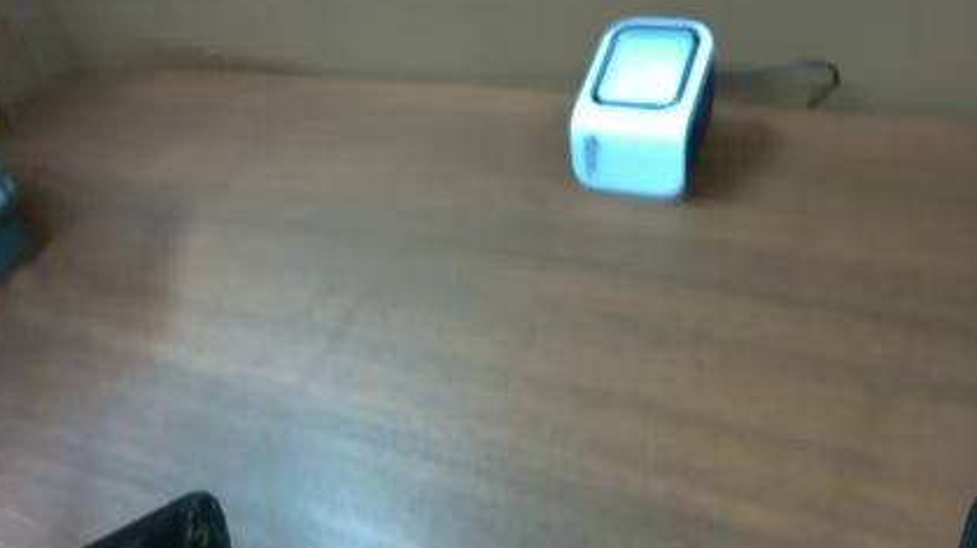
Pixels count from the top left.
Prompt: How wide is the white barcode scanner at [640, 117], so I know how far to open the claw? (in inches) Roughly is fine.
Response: 4in

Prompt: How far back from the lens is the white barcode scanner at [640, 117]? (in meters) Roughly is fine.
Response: 0.54m

